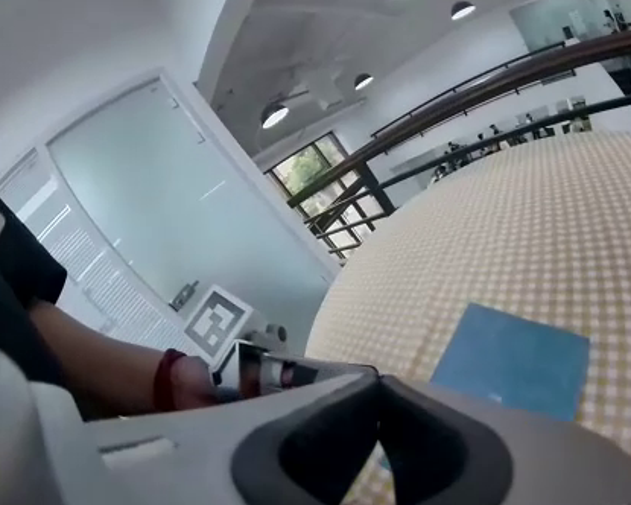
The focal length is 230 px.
Prompt: How long would a straight line from the notebook near (x=514, y=359) to the point at (x=265, y=137) be?
Response: 5.90 m

Prompt: Is the point at (x=225, y=256) less than 0.8 m out from the lens? Yes or no?
Response: no

Prompt: For this image, determine the depth of the notebook near (x=514, y=359).
Response: 0.18 m

Prompt: Report the point-to-point distance between the point at (x=575, y=350) and the point at (x=390, y=165).
Response: 8.74 m

